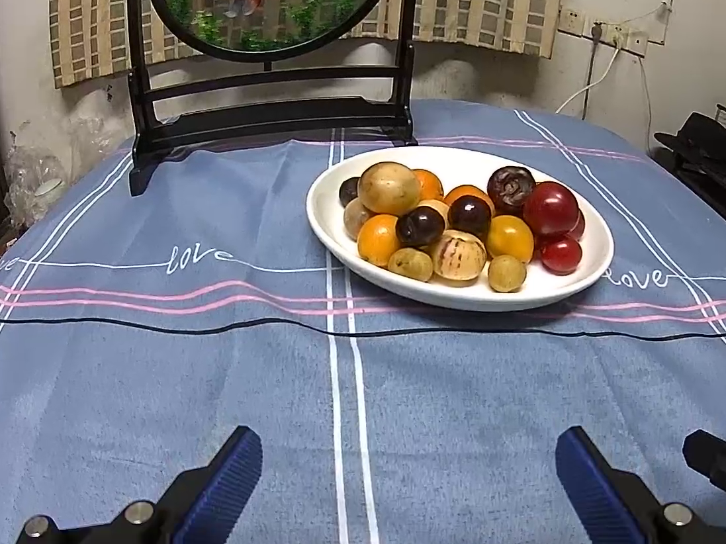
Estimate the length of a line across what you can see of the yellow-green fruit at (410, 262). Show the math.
Actual size: about 2.8 cm
Endpoints: (391, 257), (433, 269)
Size in the image = sqrt((433 - 391)^2 + (269 - 257)^2) = 44 px
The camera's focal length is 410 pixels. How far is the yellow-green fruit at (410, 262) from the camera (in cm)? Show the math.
Depth = focal length * actual size / size in the image = 410 * 2.8 / 44 = 26.1 cm
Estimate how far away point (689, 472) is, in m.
0.185
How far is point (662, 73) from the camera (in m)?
0.994
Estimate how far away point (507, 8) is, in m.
0.806
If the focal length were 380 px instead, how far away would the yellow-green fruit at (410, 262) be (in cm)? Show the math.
Depth = focal length * actual size / size in the image = 380 * 2.8 / 44 = 24.2 cm
